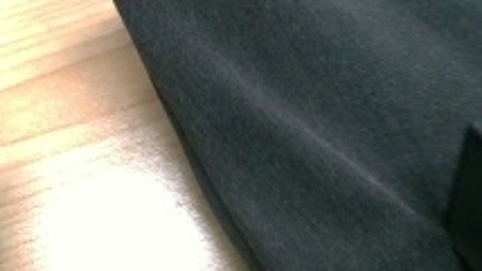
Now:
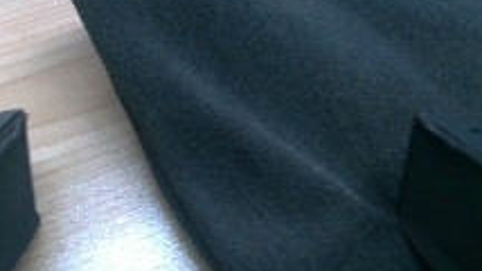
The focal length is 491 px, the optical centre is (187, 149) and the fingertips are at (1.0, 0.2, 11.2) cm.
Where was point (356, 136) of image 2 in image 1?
[405, 143]
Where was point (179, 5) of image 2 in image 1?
[224, 0]
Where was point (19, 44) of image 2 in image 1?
[45, 35]
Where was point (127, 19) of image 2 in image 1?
[170, 14]
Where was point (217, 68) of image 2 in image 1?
[262, 69]
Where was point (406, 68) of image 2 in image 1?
[459, 69]
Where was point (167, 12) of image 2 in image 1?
[212, 7]
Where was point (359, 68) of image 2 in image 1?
[409, 69]
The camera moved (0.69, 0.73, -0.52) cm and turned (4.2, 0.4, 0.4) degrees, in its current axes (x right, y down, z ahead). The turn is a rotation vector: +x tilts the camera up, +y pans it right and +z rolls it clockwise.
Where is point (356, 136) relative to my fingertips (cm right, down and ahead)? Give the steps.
Match in image 1: (405, 143)
Lens distortion: small
Without the rotation = (405, 143) rotated by (-4.2, -0.4, -0.4) degrees = (401, 177)
Shift in x = 401 - 356 = 45 px
Pixels from centre = 401 - 187 = 214 px
Depth = (focal length × move right - pixels from centre × move ahead) / shift = (491 × 0.69 - 214 × (-0.52)) / 45 = (338.79 - (-111.28)) / 45 = 450.07 / 45 = 10.0 cm
Right of the camera = (x - centre x) × depth / focal length = (356 - 187) × 10.0 / 491 = 3.4 cm
Down from the camera = (y - centre y) × depth / focal length = (136 - 149) × 10.0 / 491 = -0.3 cm
Offset = (right, down, depth) - fingertips = (3.4, -0.3, 10.0) - (1.0, 0.2, 11.2) = (2.4, -0.5, -1.2) cm
If I closed now, would that point be between the fingertips? maybe
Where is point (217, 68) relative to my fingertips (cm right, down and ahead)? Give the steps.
Match in image 1: (262, 69)
Lens distortion: small
Without the rotation = (262, 69) rotated by (-4.2, -0.4, -0.4) degrees = (257, 105)
Shift in x = 257 - 217 = 40 px
Pixels from centre = 257 - 187 = 70 px
Depth = (focal length × move right - pixels from centre × move ahead) / shift = (491 × 0.69 - 70 × (-0.52)) / 40 = (338.79 - (-36.4)) / 40 = 375.19 / 40 = 9.4 cm
Right of the camera = (x - centre x) × depth / focal length = (217 - 187) × 9.4 / 491 = 0.6 cm
Down from the camera = (y - centre y) × depth / focal length = (68 - 149) × 9.4 / 491 = -1.6 cm
Offset = (right, down, depth) - fingertips = (0.6, -1.6, 9.4) - (1.0, 0.2, 11.2) = (-0.4, -1.8, -1.8) cm
If I closed now, would that point be between the fingertips? no
